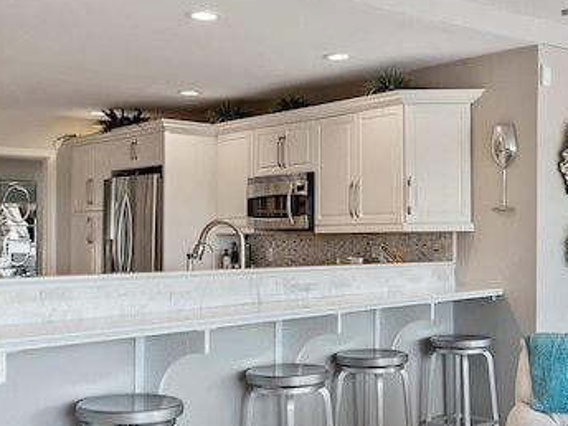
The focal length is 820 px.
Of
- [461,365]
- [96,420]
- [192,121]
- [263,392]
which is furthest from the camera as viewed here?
[192,121]

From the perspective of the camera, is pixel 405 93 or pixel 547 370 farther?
pixel 405 93

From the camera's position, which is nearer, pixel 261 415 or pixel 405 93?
pixel 261 415

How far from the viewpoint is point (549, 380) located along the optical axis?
10.5ft

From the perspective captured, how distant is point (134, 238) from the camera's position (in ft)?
23.4

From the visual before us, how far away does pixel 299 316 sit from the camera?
357 centimetres

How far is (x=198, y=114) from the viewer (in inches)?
297

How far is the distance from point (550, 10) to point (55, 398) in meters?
3.31

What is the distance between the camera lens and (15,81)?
6.36 m

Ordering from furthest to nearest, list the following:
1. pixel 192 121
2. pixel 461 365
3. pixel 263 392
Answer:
pixel 192 121 > pixel 461 365 > pixel 263 392

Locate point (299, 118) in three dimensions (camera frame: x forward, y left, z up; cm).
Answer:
(594, -12, 68)

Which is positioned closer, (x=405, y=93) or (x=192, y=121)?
(x=405, y=93)

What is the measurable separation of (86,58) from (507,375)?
334cm

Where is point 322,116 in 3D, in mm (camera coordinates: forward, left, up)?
(5747, -274, 672)

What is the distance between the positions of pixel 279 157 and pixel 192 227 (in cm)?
112

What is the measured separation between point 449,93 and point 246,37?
1291mm

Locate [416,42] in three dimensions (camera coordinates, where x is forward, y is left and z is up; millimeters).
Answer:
(4756, -774, 994)

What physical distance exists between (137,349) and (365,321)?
1.58m

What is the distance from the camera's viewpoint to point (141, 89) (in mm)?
6560

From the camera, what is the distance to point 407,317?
4751 millimetres

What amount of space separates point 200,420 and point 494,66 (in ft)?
9.24

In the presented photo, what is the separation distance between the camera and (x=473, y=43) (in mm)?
4781

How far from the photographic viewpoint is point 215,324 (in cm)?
323
